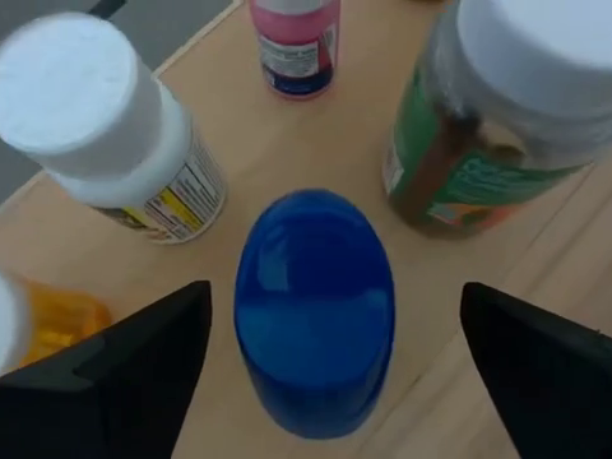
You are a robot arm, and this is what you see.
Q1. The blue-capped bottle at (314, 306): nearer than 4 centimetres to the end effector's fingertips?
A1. yep

